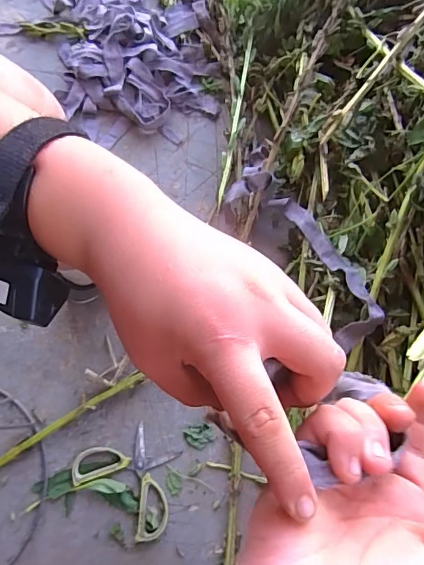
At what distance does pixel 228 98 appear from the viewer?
2.820ft

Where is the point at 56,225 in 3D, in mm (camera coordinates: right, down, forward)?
(-78, -29, 220)

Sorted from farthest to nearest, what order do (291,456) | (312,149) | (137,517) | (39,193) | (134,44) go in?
(134,44), (312,149), (137,517), (39,193), (291,456)

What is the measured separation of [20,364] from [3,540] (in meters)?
0.278

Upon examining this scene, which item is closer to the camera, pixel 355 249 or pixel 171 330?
pixel 171 330

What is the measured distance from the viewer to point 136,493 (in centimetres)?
71.2

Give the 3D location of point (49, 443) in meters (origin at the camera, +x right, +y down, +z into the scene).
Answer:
(-0.273, 0.270, 0.733)

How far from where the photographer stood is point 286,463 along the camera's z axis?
0.182 m

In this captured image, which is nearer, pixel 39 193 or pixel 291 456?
pixel 291 456

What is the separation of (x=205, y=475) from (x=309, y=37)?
2.642ft

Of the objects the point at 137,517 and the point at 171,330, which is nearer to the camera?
the point at 171,330

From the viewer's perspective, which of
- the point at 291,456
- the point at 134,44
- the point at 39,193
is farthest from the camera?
the point at 134,44

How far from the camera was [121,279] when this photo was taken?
0.216 meters

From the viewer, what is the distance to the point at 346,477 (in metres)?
0.197

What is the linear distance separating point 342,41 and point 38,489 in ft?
3.094

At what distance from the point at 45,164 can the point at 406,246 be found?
0.659 m

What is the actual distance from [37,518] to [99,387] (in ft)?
0.734

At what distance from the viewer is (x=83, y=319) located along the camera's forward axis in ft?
2.625

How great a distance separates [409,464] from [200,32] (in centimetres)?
95.5

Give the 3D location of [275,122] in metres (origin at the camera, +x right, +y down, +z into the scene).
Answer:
(0.127, -0.319, 0.872)

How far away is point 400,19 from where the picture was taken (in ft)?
2.502

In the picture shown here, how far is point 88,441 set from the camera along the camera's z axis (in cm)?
73.6

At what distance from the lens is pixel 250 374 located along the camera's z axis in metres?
0.188
